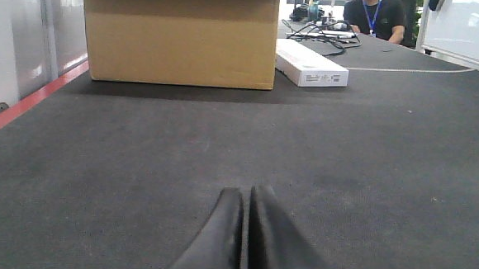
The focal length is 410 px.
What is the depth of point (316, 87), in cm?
107.9
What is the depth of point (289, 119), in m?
0.821
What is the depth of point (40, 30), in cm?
100.5
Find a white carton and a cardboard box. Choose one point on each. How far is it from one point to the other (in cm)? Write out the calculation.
White carton: at (304, 66), depth ≈ 111.4 cm
Cardboard box: at (157, 31), depth ≈ 96.6 cm
Offset across the image ≈ 37.3 cm
Depth offset = 111.4 − 96.6 = 14.8 cm
Straight-line distance = √(offset across the image² + depth offset²) = √(37.3² + 14.8²) = 40.1 cm
